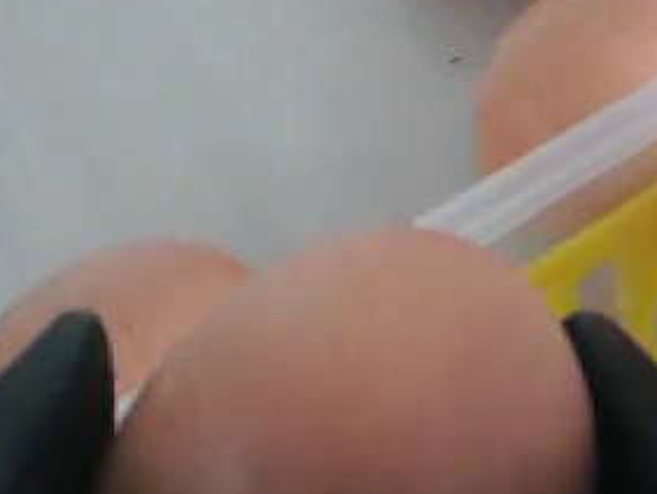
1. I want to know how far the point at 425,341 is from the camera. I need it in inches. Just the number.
3.6
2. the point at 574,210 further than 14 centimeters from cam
Yep.
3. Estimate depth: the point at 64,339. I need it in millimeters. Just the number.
110
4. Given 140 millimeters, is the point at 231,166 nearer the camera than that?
Nope.
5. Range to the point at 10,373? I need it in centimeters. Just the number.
10.4
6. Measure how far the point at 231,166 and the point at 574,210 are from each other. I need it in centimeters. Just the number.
9.5
